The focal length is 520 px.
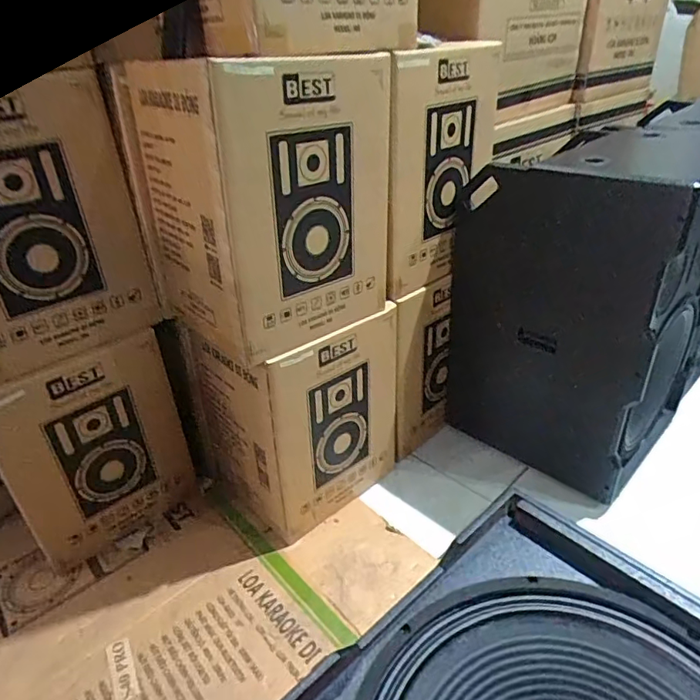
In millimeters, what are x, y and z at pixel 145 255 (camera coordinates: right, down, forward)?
(-448, -207, 1133)

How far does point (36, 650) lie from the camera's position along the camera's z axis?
1.105 metres

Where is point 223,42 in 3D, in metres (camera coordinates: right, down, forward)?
(-0.211, -0.513, 0.863)

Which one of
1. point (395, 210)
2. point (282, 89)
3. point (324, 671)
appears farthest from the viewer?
point (395, 210)

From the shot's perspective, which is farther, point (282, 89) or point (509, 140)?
point (509, 140)

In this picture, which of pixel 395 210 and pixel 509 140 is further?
pixel 509 140

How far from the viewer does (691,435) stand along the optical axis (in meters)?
1.741

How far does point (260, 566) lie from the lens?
1.260 metres

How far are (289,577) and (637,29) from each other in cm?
212.1

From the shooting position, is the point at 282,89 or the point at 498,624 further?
the point at 282,89

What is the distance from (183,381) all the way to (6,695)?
2.375 feet

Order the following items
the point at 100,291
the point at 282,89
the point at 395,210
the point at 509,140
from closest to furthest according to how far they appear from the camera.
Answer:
the point at 282,89, the point at 100,291, the point at 395,210, the point at 509,140

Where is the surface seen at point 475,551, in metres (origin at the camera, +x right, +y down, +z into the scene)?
(0.166, 0.267, 0.686)

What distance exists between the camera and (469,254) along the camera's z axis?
4.585 ft

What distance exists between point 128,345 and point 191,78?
0.628 meters

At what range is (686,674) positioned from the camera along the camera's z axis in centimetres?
54.4

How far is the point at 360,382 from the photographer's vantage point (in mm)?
1278

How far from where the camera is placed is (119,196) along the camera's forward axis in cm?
107.5

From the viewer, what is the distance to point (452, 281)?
4.646ft

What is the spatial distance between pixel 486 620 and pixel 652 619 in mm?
184

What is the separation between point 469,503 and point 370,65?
1112 millimetres

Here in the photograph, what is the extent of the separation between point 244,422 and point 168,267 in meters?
0.389

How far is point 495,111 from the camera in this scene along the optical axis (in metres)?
1.403
